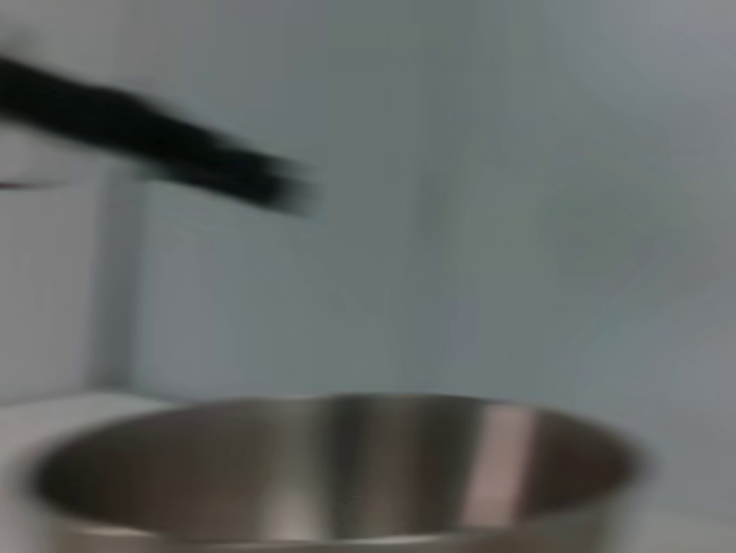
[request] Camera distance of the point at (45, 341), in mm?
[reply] Depth: 964 mm.
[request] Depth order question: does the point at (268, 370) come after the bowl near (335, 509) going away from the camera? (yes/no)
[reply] yes
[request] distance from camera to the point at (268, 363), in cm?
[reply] Roughly 90.2 cm from the viewpoint.
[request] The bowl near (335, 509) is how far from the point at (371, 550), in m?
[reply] Approximately 0.176 m.
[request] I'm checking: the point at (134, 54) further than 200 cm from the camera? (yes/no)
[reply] no
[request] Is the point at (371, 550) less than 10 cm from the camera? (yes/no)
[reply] no
